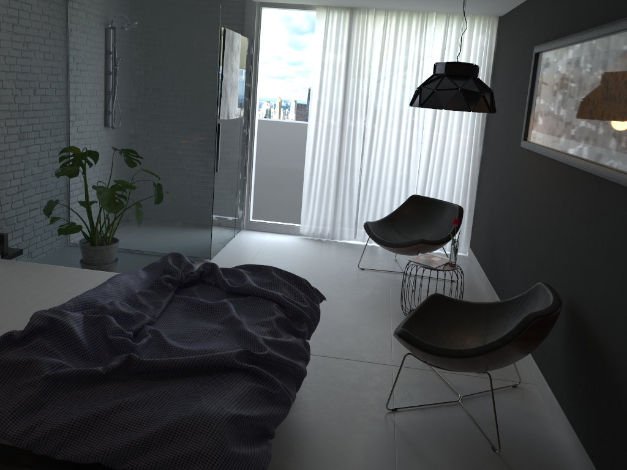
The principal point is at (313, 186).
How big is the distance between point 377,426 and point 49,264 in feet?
10.6

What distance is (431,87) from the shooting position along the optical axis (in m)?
3.67

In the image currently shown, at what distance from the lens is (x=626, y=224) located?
2.30 m

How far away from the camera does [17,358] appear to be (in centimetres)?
198

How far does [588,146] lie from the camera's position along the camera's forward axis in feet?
9.17

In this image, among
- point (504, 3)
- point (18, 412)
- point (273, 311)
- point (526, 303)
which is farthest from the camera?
point (504, 3)

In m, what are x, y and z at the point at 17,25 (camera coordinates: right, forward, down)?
(-2.28, 4.16, -1.24)

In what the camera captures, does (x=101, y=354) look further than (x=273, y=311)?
No

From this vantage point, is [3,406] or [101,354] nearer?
[3,406]

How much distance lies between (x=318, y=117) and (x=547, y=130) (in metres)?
2.72

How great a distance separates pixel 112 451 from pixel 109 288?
3.28ft

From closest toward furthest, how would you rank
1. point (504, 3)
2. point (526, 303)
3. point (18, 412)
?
point (18, 412) → point (526, 303) → point (504, 3)

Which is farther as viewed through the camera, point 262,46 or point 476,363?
point 262,46

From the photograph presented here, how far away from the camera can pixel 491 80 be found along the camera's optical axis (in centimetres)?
549

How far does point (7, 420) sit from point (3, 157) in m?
2.87

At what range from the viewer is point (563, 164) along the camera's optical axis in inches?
124

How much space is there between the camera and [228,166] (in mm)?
5314

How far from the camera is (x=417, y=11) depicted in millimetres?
5499

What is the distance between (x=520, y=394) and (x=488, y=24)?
3.68 metres

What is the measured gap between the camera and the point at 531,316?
2504 millimetres

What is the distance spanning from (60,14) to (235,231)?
2.65 meters

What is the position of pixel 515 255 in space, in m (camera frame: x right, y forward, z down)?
(1.49, 3.99, 0.51)

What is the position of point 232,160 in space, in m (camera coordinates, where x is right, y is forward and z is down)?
(-0.81, 5.45, -0.27)
